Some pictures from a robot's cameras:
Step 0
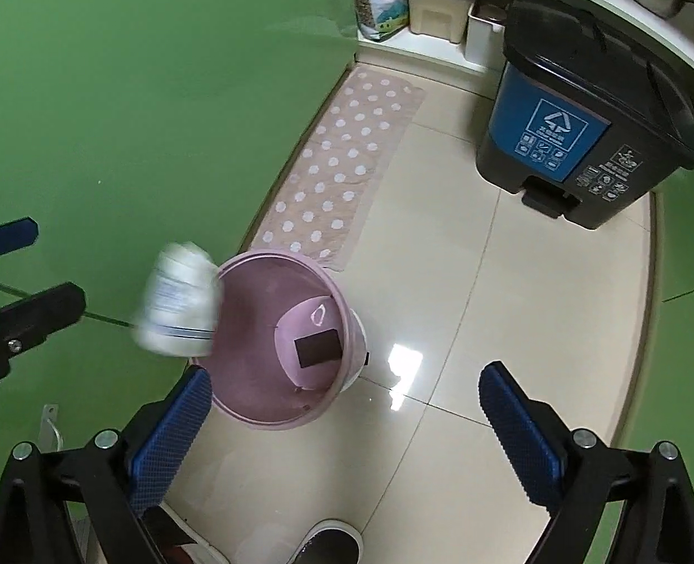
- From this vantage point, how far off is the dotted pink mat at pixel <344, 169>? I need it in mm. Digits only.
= 751
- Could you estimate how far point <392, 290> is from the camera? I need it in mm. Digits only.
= 672
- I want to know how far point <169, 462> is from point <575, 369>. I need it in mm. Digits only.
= 754
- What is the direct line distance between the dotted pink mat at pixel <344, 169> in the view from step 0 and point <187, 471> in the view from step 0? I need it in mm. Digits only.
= 770
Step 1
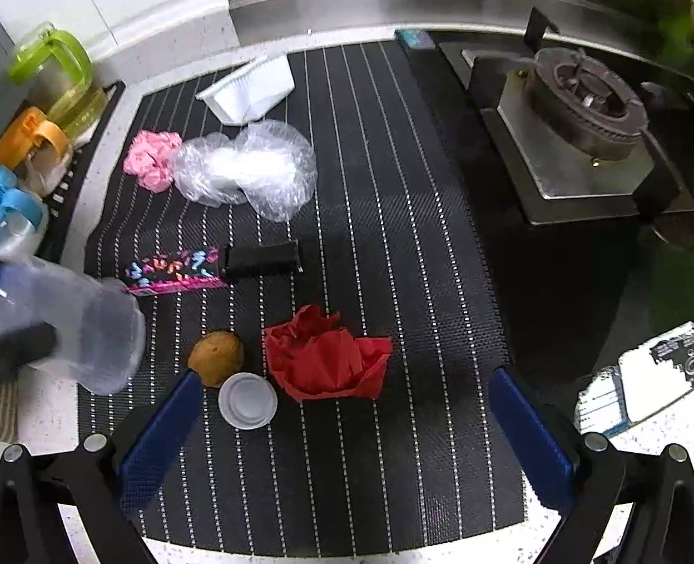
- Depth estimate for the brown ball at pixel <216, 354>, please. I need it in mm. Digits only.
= 181
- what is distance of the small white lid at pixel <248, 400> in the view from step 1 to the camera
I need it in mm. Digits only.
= 175
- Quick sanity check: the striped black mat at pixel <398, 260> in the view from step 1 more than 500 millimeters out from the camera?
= no
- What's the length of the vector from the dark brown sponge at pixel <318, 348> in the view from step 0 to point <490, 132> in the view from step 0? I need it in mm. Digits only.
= 534
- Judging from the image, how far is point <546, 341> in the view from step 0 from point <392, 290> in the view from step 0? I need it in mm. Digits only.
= 344
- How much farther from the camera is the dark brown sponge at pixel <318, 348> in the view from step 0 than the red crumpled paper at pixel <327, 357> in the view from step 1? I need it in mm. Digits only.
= 400
